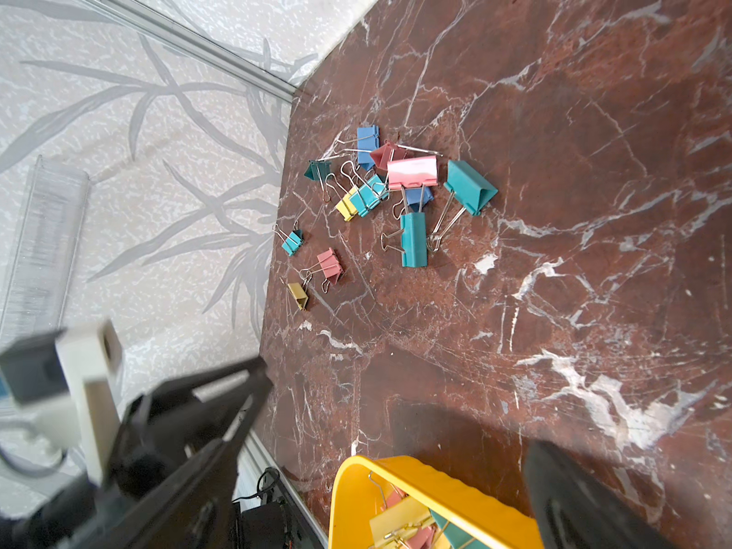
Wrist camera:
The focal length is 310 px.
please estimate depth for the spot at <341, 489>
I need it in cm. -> approximately 28.4 cm
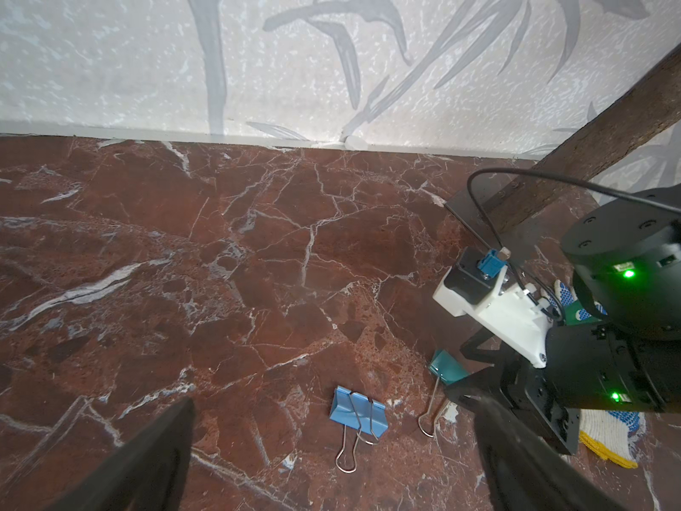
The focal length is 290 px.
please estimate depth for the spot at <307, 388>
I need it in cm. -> approximately 27.3 cm
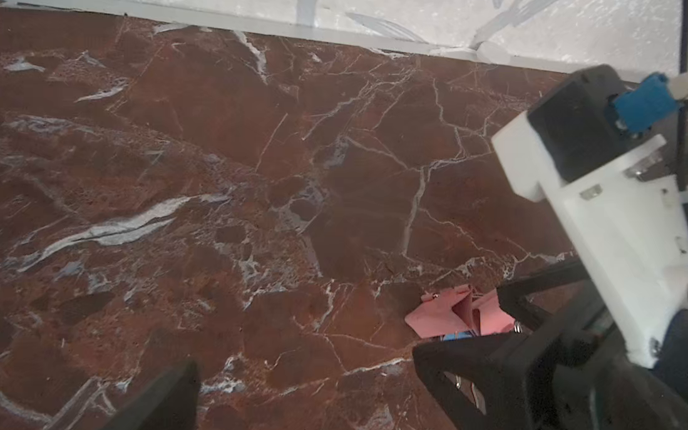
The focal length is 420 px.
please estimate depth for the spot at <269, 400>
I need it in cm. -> approximately 28.4 cm
